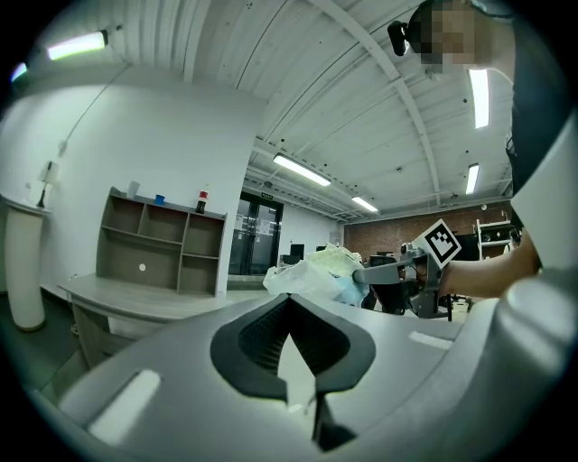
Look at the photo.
Quick check: how far is the point at (x=385, y=252) from the point at (x=413, y=235) (cm)? Round it. Don't use digits. One hundred ten centimetres.
Kindly provide the distance between the point at (x=210, y=284) and the point at (x=318, y=161). In cm, please. Round it. Don't use digits. Two hundred seventy-three centimetres.
distance the point at (x=308, y=164) and the point at (x=279, y=231)
In cm, please. Round it. Don't use digits. Two hundred twenty-three centimetres.
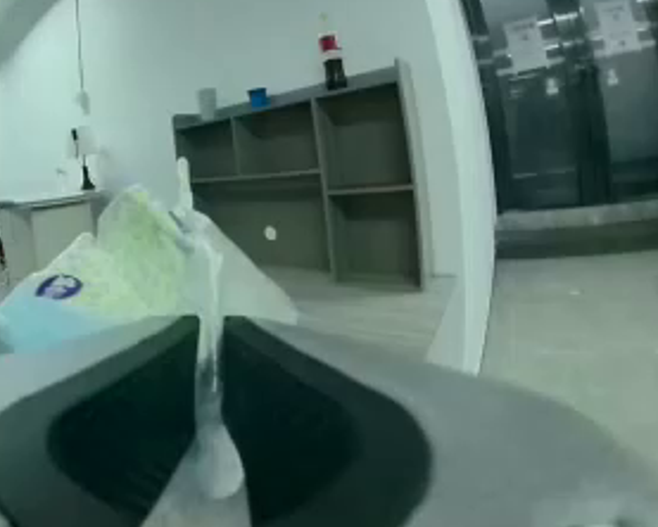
Quick check: how far is the point at (x=129, y=105) from the point at (x=110, y=160) (cm)? Round it. Don't use digits. Thirty-seven centimetres.
Kindly provide the distance between the point at (x=264, y=22) and the point at (x=357, y=236). In cm, please. Round it. Don't use digits. Eighty centimetres.
distance the point at (x=231, y=72) and the point at (x=300, y=252)
In cm, please. Round it. Don't use digits. Seventy-two centimetres.
